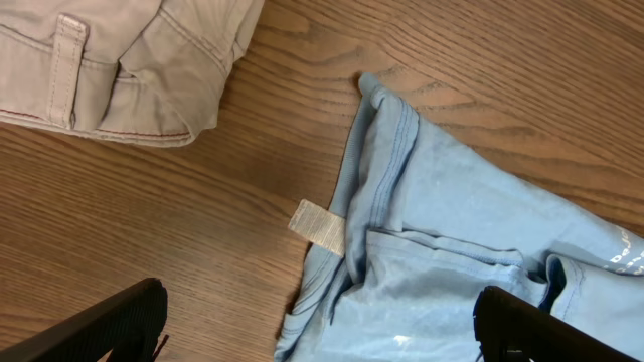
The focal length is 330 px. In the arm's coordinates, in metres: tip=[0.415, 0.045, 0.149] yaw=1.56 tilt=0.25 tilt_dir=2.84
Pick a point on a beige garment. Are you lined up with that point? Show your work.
Beige garment: pixel (117, 64)
Spot straight below the gripper: (306, 182)
Offset right in the picture: about -0.099 m
Offset up in the picture: about 0.075 m
Picture right, in the arm's axes = (cos(yaw), sin(yaw)) = (cos(1.56), sin(1.56)) = (0.011, 1.000)
Picture up, in the arm's axes = (-sin(yaw), cos(yaw)) = (-1.000, 0.011)
Move = offset right * picture right + offset up * picture up = -0.099 * (0.011, 1.000) + 0.075 * (-1.000, 0.011) = (-0.076, -0.098) m
Target = tip + move = (0.415, 0.045) + (-0.076, -0.098) = (0.339, -0.053) m
Distance to move = sqrt((-0.076)^2 + (-0.098)^2) = 0.124 m
Lined up (within 0.02 m)? 0.124 >= 0.02, so no
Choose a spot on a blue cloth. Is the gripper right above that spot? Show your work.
Blue cloth: pixel (457, 229)
Spot straight below the gripper: (306, 182)
Offset right in the picture: about 0.114 m
Offset up in the picture: about -0.035 m
Picture right, in the arm's axes = (cos(yaw), sin(yaw)) = (cos(1.56), sin(1.56)) = (0.011, 1.000)
Picture up, in the arm's axes = (-sin(yaw), cos(yaw)) = (-1.000, 0.011)
Move = offset right * picture right + offset up * picture up = 0.114 * (0.011, 1.000) + (-0.035) * (-1.000, 0.011) = (0.036, 0.114) m
Target = tip + move = (0.415, 0.045) + (0.036, 0.114) = (0.451, 0.159) m
Distance to move = sqrt(0.036^2 + 0.114^2) = 0.120 m
Lined up (within 0.02 m)? 0.120 >= 0.02, so no
